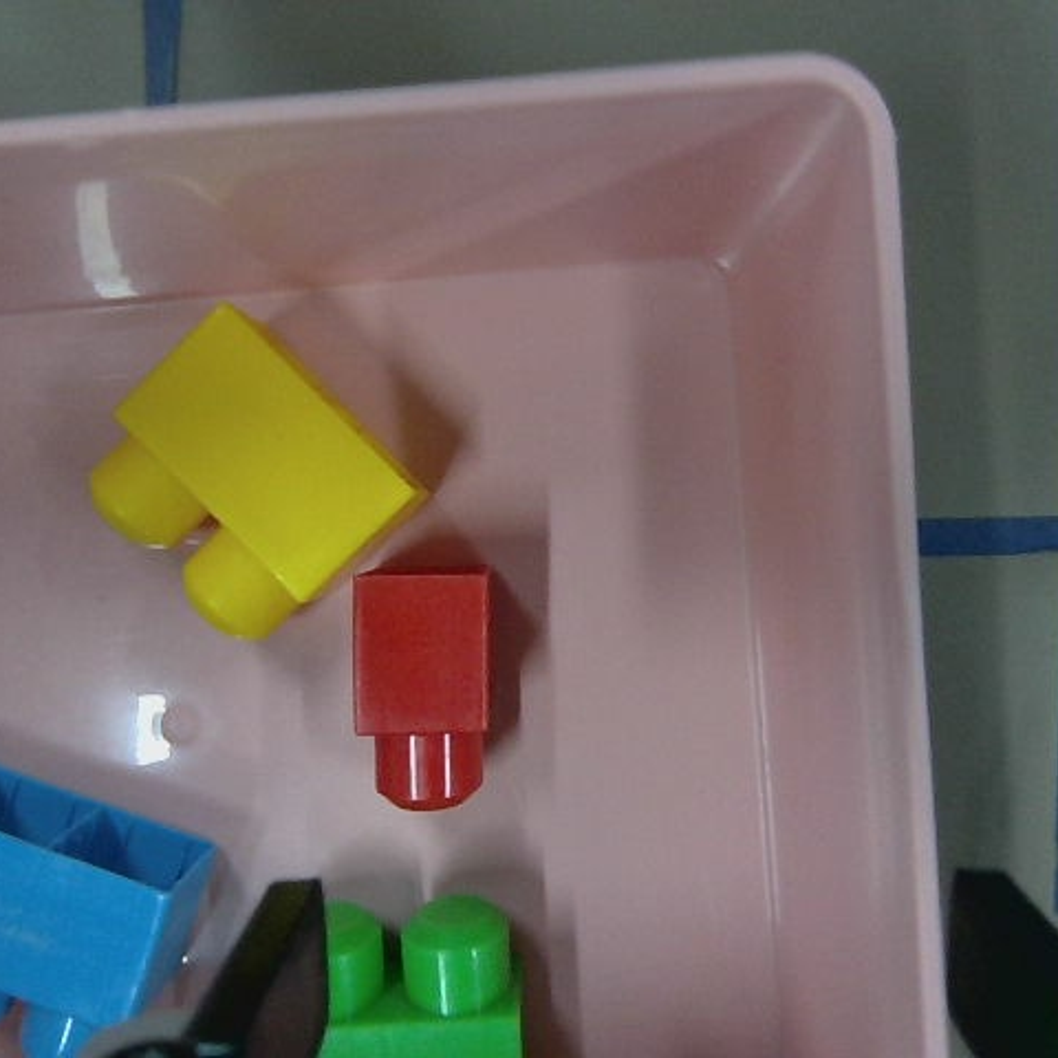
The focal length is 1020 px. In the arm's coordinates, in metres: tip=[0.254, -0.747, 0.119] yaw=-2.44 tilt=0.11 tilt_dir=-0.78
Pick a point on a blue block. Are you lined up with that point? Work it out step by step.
Blue block: at (14, 887)
Spot straight below the gripper: (608, 756)
Gap right in the picture ≈ -0.142 m
Gap up in the picture ≈ -0.022 m
Picture right, in the arm's axes = (cos(yaw), sin(yaw)) = (cos(-2.44), sin(-2.44)) = (-0.764, -0.645)
Picture up, in the arm's axes = (-sin(yaw), cos(yaw)) = (0.645, -0.764)
Move = gap right * picture right + gap up * picture up = -0.142 * (-0.764, -0.645) + (-0.022) * (0.645, -0.764) = (0.094, 0.108) m
Target = tip + move = (0.254, -0.747) + (0.094, 0.108) = (0.348, -0.639) m
Length of the move = sqrt(0.094^2 + 0.108^2) = 0.143 m
Lined up (within 0.02 m)? 0.143 >= 0.02, so no
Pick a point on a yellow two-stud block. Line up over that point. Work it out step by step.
Yellow two-stud block: at (239, 439)
Spot straight below the gripper: (608, 756)
Gap right in the picture ≈ -0.086 m
Gap up in the picture ≈ 0.082 m
Picture right, in the arm's axes = (cos(yaw), sin(yaw)) = (cos(-2.44), sin(-2.44)) = (-0.764, -0.645)
Picture up, in the arm's axes = (-sin(yaw), cos(yaw)) = (0.645, -0.764)
Move = gap right * picture right + gap up * picture up = -0.086 * (-0.764, -0.645) + 0.082 * (0.645, -0.764) = (0.119, -0.007) m
Target = tip + move = (0.254, -0.747) + (0.119, -0.007) = (0.373, -0.754) m
Length of the move = sqrt(0.119^2 + (-0.007)^2) = 0.119 m
Already lined up (within 0.02 m)? 0.119 >= 0.02, so no
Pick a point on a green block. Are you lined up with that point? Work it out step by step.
Green block: at (435, 997)
Spot straight below the gripper: (608, 756)
Gap right in the picture ≈ -0.044 m
Gap up in the picture ≈ -0.052 m
Picture right, in the arm's axes = (cos(yaw), sin(yaw)) = (cos(-2.44), sin(-2.44)) = (-0.764, -0.645)
Picture up, in the arm's axes = (-sin(yaw), cos(yaw)) = (0.645, -0.764)
Move = gap right * picture right + gap up * picture up = -0.044 * (-0.764, -0.645) + (-0.052) * (0.645, -0.764) = (0.000, 0.068) m
Target = tip + move = (0.254, -0.747) + (0.000, 0.068) = (0.254, -0.679) m
Length of the move = sqrt(0.000^2 + 0.068^2) = 0.068 m
Lined up (within 0.02 m)? 0.068 >= 0.02, so no
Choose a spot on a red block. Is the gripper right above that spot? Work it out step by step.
Red block: at (422, 618)
Spot straight below the gripper: (608, 756)
Gap right in the picture ≈ -0.044 m
Gap up in the picture ≈ 0.040 m
Picture right, in the arm's axes = (cos(yaw), sin(yaw)) = (cos(-2.44), sin(-2.44)) = (-0.764, -0.645)
Picture up, in the arm's axes = (-sin(yaw), cos(yaw)) = (0.645, -0.764)
Move = gap right * picture right + gap up * picture up = -0.044 * (-0.764, -0.645) + 0.040 * (0.645, -0.764) = (0.059, -0.002) m
Target = tip + move = (0.254, -0.747) + (0.059, -0.002) = (0.313, -0.749) m
Length of the move = sqrt(0.059^2 + (-0.002)^2) = 0.059 m
Lined up (within 0.02 m)? 0.059 >= 0.02, so no
